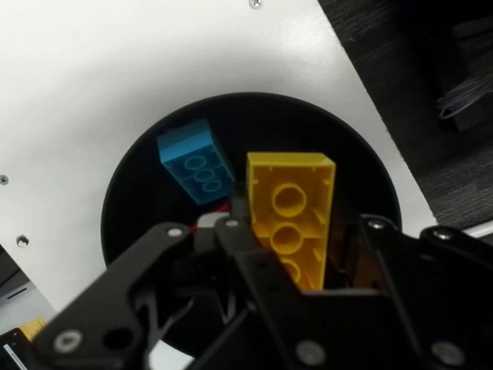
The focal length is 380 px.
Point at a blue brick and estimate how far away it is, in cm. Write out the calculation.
Location: (195, 162)
Edge pixels: (171, 175), (220, 153)
Apparent size = √((220 - 171)² + (175 - 153)²) = 54 px
Real size ≈ 3.3 cm
Distance = focal length · real size / apparent size = 380 · 3.3 / 54 = 23.2 cm
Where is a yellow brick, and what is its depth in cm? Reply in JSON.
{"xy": [288, 218], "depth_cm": 15.7}
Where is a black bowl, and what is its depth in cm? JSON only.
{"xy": [294, 121], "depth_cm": 21.4}
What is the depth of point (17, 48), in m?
0.26
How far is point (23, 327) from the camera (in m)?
0.83
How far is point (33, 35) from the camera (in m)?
0.26
